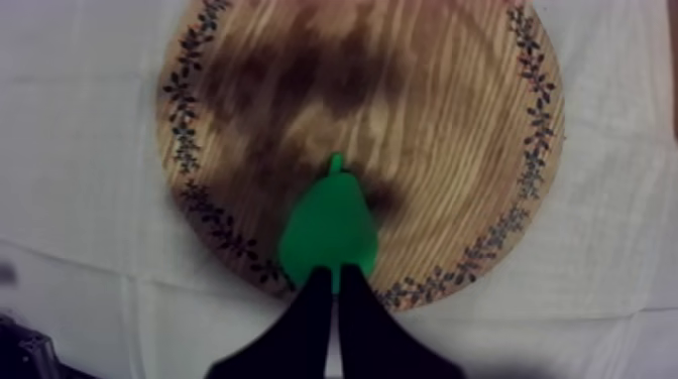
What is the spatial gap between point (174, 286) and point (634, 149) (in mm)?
410

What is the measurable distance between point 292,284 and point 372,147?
11.4cm

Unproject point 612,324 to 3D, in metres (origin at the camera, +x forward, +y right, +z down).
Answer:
(0.305, 0.256, 0.130)

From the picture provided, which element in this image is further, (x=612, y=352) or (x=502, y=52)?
(x=612, y=352)

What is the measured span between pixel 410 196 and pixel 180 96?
0.182m

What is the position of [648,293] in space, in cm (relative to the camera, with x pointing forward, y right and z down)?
(30.2, 30.1, 10.4)

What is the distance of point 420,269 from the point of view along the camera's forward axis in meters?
0.280

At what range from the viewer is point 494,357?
303 millimetres

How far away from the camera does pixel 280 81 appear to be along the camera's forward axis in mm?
268

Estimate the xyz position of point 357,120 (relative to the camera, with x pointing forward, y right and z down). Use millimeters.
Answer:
(272, 5, -49)

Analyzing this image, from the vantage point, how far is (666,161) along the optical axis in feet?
0.930

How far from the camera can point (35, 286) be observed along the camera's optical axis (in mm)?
286

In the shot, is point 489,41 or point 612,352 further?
point 612,352

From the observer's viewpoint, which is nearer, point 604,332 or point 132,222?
point 132,222

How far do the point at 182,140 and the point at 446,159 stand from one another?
191mm

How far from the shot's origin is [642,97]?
0.275 m

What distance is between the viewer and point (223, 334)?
0.293 metres

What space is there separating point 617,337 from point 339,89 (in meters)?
0.355

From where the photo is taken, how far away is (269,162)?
0.900ft

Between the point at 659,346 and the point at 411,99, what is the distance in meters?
0.389

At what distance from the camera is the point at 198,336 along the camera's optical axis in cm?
29.3
